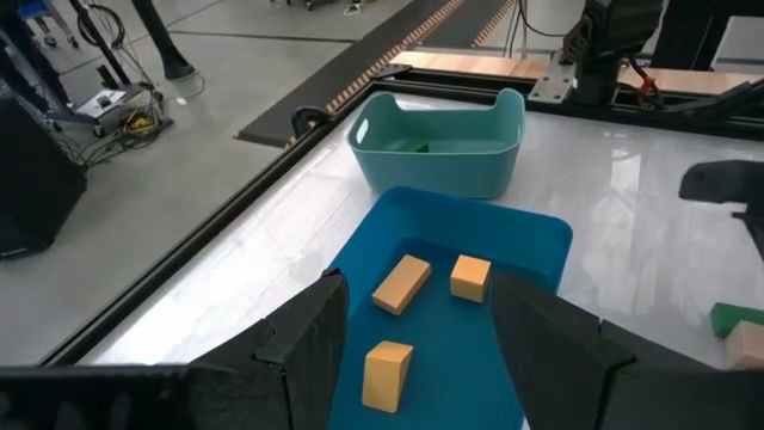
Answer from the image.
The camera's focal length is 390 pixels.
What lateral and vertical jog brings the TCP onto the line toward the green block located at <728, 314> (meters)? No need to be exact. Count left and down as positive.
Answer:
-0.27, 0.12
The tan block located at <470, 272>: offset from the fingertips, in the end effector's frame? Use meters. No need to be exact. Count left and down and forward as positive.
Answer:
-0.07, 0.12, 0.23
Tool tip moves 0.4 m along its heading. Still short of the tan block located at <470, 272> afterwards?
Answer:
No.
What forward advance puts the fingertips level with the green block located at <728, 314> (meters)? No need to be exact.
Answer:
0.17
